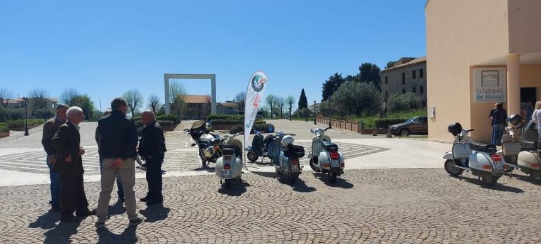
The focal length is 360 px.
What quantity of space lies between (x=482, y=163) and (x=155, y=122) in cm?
610

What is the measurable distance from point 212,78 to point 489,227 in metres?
40.8

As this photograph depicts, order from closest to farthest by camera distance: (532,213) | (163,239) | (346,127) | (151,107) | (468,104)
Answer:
(163,239) → (532,213) → (468,104) → (346,127) → (151,107)

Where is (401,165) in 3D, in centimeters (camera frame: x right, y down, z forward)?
(365, 121, 1020)

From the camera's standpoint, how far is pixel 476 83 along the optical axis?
1480cm

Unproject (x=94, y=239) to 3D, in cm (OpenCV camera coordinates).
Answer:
(-210, 140, 434)

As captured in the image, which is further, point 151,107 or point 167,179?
point 151,107

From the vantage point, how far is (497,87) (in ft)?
49.4

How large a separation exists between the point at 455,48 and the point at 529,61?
285cm

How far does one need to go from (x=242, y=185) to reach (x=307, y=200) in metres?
1.82

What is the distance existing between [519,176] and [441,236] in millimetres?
5056

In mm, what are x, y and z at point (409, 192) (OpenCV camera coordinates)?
(2540, 1290, 6641)

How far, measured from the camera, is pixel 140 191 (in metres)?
7.00

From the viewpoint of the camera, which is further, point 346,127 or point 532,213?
point 346,127

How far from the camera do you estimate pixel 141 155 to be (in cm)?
611

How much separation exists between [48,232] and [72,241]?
610 millimetres

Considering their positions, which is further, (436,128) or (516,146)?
(436,128)

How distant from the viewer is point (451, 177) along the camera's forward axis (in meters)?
8.05

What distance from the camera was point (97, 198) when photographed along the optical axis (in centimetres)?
652

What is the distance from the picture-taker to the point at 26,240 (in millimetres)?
4301

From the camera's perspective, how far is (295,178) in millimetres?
7621

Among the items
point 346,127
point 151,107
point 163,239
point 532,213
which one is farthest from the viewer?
point 151,107

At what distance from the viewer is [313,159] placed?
8.82 meters
